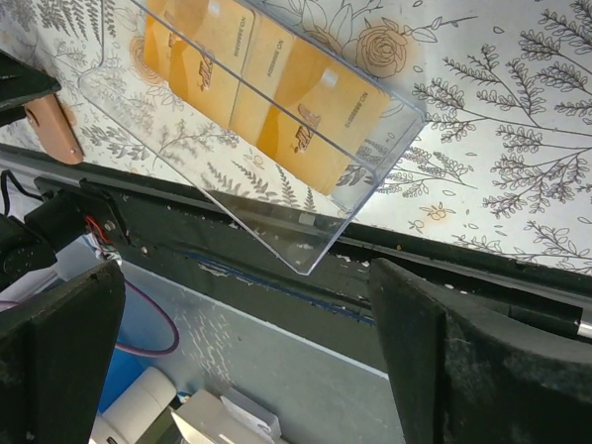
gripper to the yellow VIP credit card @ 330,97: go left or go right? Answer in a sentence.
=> With respect to the fingers, the yellow VIP credit card @ 330,97 is located on the right.
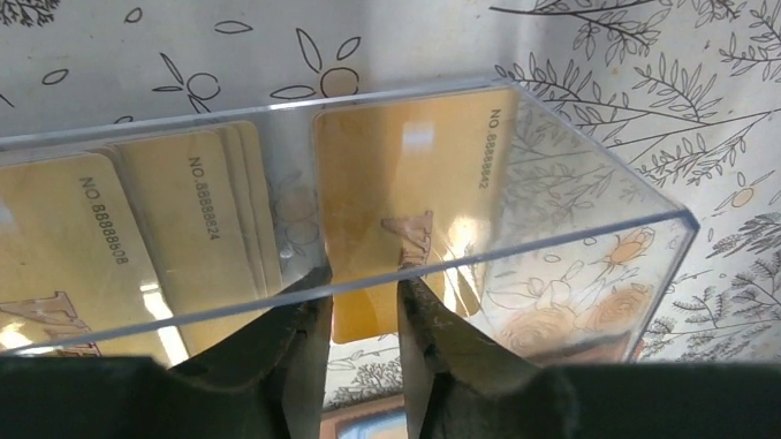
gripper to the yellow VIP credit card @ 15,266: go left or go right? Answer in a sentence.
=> With respect to the fingers, the yellow VIP credit card @ 15,266 is located on the left.
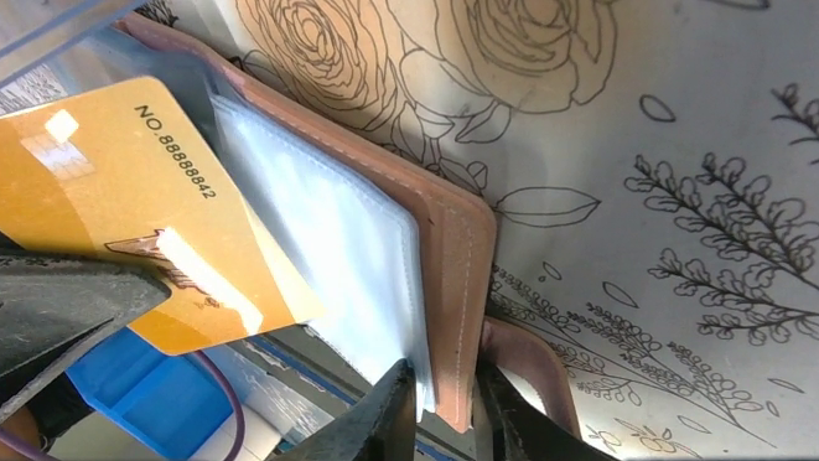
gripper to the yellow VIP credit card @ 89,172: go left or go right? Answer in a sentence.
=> With respect to the fingers, the yellow VIP credit card @ 89,172 is located on the left.
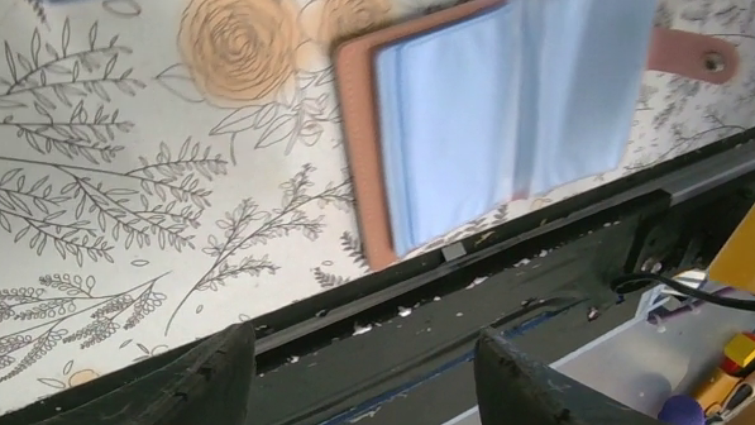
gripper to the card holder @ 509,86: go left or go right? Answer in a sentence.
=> With respect to the fingers, the card holder @ 509,86 is located on the right.
